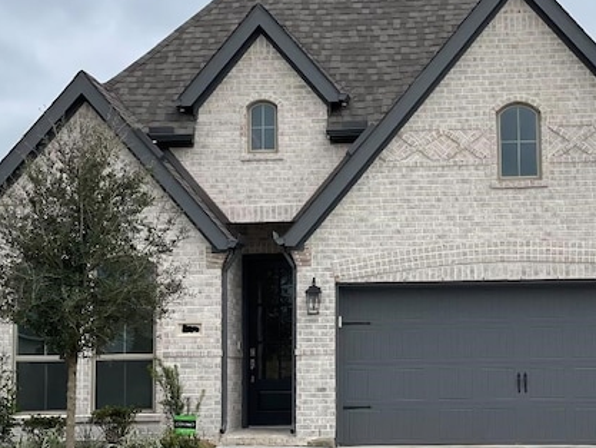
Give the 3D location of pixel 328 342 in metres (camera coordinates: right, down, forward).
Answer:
(0.44, 1.72, 14.82)

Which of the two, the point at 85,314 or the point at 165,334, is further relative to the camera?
the point at 165,334

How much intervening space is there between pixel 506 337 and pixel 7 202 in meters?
7.31

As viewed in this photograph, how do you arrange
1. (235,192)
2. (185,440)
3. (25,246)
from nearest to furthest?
(25,246) → (185,440) → (235,192)

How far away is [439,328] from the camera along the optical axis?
15.0 meters

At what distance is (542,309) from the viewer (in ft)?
48.6

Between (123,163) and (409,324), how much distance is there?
15.8 ft

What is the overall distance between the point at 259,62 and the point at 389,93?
87.1 inches

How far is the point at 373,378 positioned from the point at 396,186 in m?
2.84

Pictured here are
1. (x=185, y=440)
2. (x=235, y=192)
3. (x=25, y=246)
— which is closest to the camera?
(x=25, y=246)

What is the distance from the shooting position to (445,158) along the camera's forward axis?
49.1 feet

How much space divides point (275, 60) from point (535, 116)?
14.3 ft

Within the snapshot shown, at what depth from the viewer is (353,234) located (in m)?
14.9

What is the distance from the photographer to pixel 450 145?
15.0 metres

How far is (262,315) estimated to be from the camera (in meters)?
16.9

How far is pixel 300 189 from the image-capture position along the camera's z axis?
1644 centimetres

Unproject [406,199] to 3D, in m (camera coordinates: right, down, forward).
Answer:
(1.59, -0.36, 14.93)

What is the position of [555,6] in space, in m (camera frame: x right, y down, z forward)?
(3.78, -3.20, 14.84)

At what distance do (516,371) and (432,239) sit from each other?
7.50ft

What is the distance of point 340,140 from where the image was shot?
16419 mm

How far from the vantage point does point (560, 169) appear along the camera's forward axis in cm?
1479

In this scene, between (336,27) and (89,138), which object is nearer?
(89,138)

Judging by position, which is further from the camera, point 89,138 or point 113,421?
point 113,421
